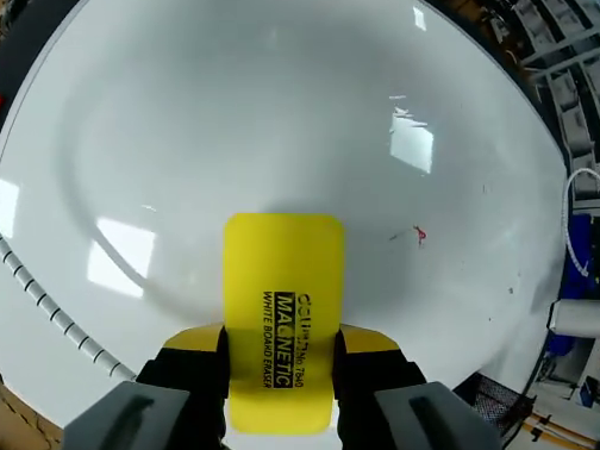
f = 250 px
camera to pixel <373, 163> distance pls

6.5 inches

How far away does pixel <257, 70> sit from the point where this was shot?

5.7 inches

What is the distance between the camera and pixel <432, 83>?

7.4 inches

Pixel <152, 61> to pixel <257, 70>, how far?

3.0 inches

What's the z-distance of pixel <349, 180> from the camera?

6.3 inches

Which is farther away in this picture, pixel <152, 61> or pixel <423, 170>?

pixel <423, 170>

